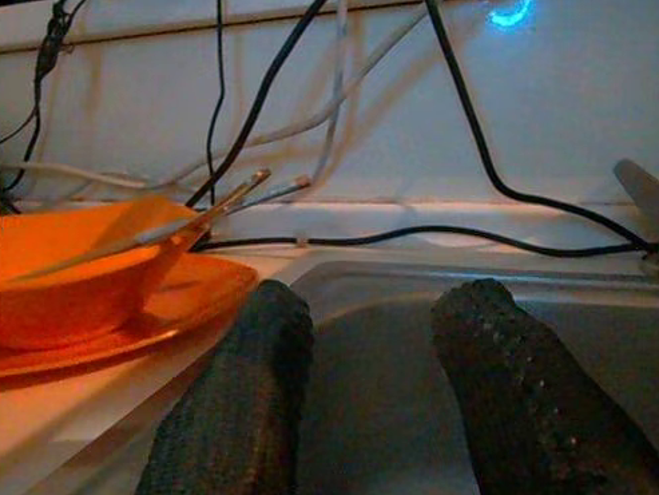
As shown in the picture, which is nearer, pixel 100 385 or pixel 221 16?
pixel 100 385

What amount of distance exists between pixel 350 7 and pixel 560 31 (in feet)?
0.510

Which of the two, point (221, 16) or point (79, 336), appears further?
point (221, 16)

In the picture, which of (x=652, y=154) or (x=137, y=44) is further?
(x=137, y=44)

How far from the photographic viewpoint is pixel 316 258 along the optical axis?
441 millimetres

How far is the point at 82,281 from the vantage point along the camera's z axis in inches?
10.21

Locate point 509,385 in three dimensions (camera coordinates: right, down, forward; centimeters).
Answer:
(2.4, 1.8, 7.0)

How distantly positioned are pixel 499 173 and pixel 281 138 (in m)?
0.174

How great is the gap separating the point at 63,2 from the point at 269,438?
0.554 meters

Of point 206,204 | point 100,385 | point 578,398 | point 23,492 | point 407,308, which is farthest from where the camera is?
point 206,204

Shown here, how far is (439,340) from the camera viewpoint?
103mm

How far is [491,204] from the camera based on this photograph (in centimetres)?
42.8

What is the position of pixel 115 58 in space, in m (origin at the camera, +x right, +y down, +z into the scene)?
(-0.203, -0.179, 0.522)

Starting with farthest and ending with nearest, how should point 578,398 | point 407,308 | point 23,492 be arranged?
1. point 407,308
2. point 23,492
3. point 578,398

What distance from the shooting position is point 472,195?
435 millimetres

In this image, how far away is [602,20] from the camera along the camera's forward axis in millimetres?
362

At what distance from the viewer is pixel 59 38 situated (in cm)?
47.2

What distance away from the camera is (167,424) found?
66mm

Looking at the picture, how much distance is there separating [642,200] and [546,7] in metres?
0.153

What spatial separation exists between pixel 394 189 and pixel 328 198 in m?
0.061

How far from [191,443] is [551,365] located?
46 mm

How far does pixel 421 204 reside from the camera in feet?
1.483

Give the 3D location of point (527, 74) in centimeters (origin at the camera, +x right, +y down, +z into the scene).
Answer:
(14.1, -12.3, 38.6)
